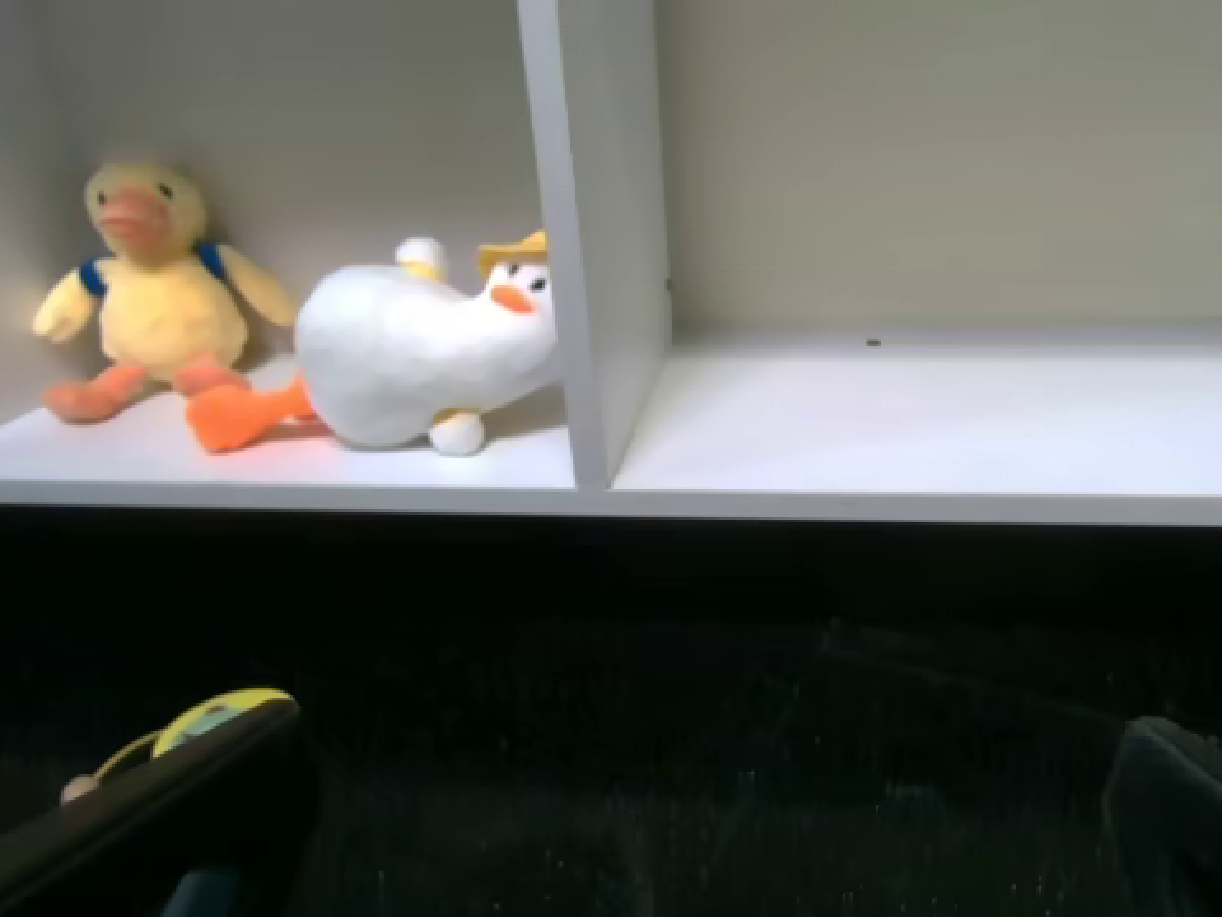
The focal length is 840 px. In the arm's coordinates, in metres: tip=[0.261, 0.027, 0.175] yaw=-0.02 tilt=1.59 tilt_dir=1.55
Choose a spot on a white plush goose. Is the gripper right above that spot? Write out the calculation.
White plush goose: at (426, 352)
Where the gripper would land: below the image
Error right in the image ≈ -0.119 m
Error up in the image ≈ 0.235 m
Image right, in the arm's axes = (cos(yaw), sin(yaw)) = (cos(-0.02), sin(-0.02)) = (1.000, -0.020)
Image up, in the arm's axes = (-sin(yaw), cos(yaw)) = (0.020, 1.000)
Move = error right × image right + error up × image up = -0.119 × (1.000, -0.020) + 0.235 × (0.020, 1.000) = (-0.114, 0.237) m
Goal = tip + move = (0.261, 0.027) + (-0.114, 0.237) = (0.147, 0.264) m
Distance to move = √((-0.114)² + 0.237²) = 0.263 m
Lined up (within 0.02 m)? 0.263 ≥ 0.02, so no
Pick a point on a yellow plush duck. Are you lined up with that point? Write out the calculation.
Yellow plush duck: at (146, 286)
Where the gripper would land: below the image
Error right in the image ≈ -0.277 m
Error up in the image ≈ 0.311 m
Image right, in the arm's axes = (cos(yaw), sin(yaw)) = (cos(-0.02), sin(-0.02)) = (1.000, -0.020)
Image up, in the arm's axes = (-sin(yaw), cos(yaw)) = (0.020, 1.000)
Move = error right × image right + error up × image up = -0.277 × (1.000, -0.020) + 0.311 × (0.020, 1.000) = (-0.271, 0.317) m
Goal = tip + move = (0.261, 0.027) + (-0.271, 0.317) = (-0.010, 0.344) m
Distance to move = √((-0.271)² + 0.317²) = 0.417 m
Lined up (within 0.02 m)? 0.417 ≥ 0.02, so no
